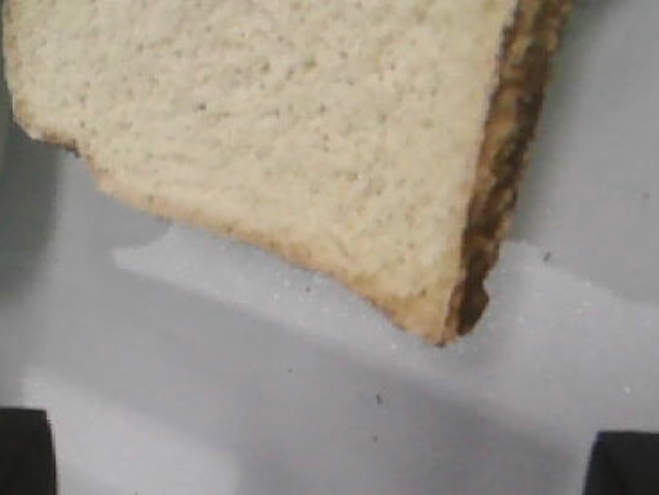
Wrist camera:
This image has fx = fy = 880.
The additional distance from the camera to the pale beige brown-crusted slice at column 286, row 85, beyond the surface at column 483, row 133, is 2.7cm.
Along the camera's viewing axis, the surface at column 185, row 492 is 23.6cm out.
Between the surface at column 537, row 221 and the surface at column 43, row 461, the object deeper in the scene is the surface at column 537, row 221.
Of the surface at column 343, row 257 and the surface at column 58, row 404, the one nearer the lens is the surface at column 343, row 257.
The segment joining the surface at column 343, row 257 and the pale beige brown-crusted slice at column 286, row 85 has a length of 3.5cm.
The camera sees the surface at column 307, row 400 at a depth of 20.9cm.
